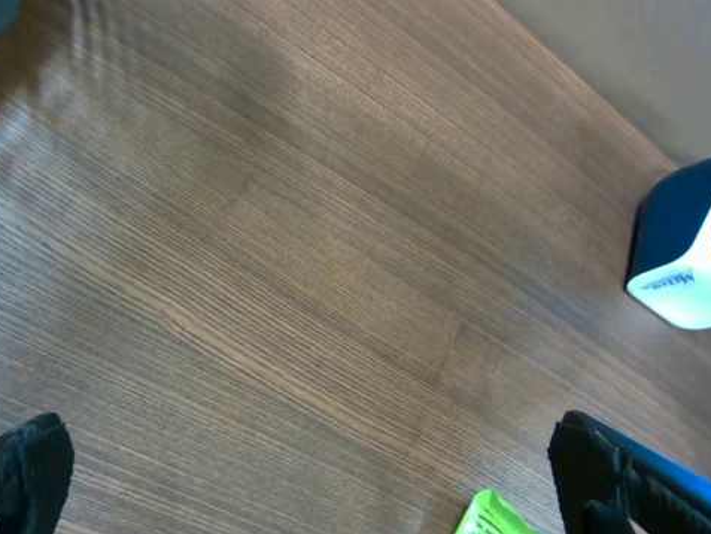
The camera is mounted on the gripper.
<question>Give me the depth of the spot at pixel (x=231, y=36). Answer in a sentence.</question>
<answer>The distance between the lens and the spot at pixel (x=231, y=36) is 297 millimetres.</answer>
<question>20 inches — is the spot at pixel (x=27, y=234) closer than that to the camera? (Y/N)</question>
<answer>Y</answer>
